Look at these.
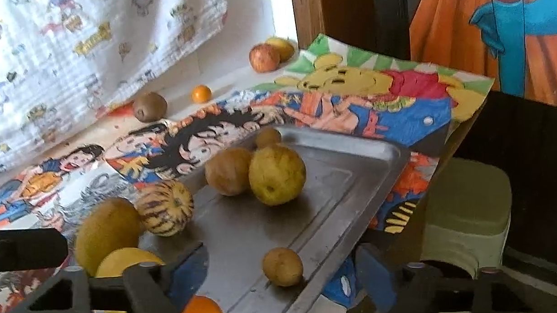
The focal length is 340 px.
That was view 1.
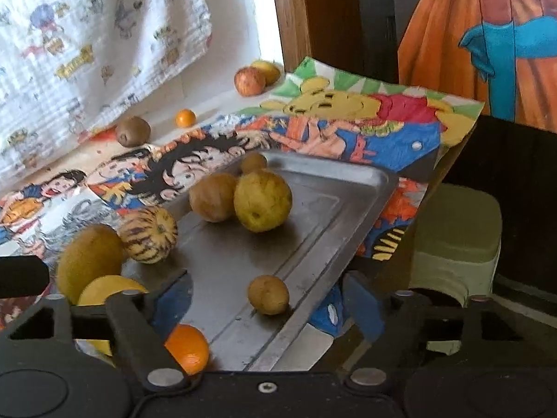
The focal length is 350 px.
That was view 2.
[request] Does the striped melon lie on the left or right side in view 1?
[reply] Left.
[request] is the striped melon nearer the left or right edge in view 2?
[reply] Left.
